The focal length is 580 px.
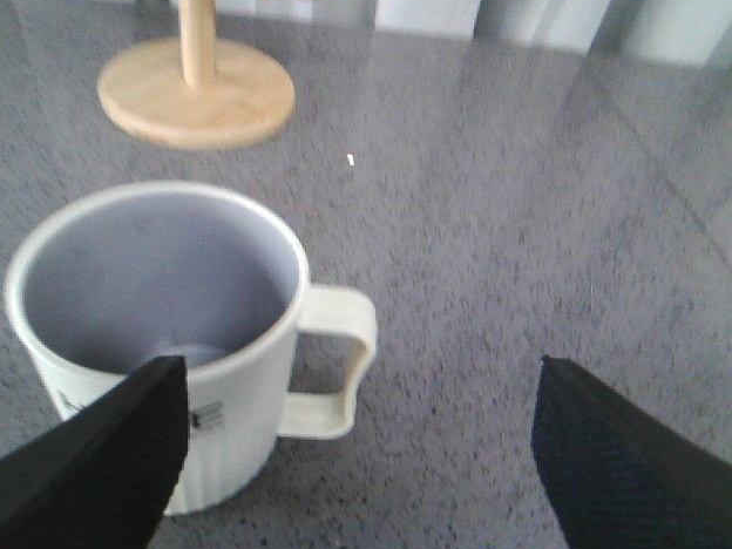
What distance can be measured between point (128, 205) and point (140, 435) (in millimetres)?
122

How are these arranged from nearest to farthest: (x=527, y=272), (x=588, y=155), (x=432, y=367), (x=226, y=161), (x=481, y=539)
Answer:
(x=481, y=539) < (x=432, y=367) < (x=527, y=272) < (x=226, y=161) < (x=588, y=155)

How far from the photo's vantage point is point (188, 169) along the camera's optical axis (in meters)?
0.352

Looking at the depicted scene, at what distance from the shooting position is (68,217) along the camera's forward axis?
181 millimetres

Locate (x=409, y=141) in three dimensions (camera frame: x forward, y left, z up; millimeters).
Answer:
(409, -31, 95)

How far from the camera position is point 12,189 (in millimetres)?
319

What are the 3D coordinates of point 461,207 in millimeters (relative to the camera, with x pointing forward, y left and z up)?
(368, -61, 43)

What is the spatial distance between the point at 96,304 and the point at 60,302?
23mm

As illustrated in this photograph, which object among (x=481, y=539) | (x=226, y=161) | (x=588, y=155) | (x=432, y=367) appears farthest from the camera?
(x=588, y=155)

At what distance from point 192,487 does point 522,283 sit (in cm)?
20.8

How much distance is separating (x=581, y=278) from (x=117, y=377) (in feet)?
0.885

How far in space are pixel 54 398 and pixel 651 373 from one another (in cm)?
26.8

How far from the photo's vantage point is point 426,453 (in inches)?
9.83

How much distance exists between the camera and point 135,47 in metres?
0.442

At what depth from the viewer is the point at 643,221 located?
385mm

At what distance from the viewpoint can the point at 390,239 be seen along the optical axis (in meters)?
0.337

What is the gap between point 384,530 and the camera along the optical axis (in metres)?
0.225

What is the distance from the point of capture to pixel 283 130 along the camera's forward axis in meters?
0.394

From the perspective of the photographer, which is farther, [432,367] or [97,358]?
[432,367]

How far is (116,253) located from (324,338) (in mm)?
112

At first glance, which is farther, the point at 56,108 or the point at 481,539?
the point at 56,108

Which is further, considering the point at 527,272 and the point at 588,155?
the point at 588,155

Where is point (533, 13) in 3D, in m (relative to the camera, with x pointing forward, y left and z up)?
(0.535, -0.155, 0.242)
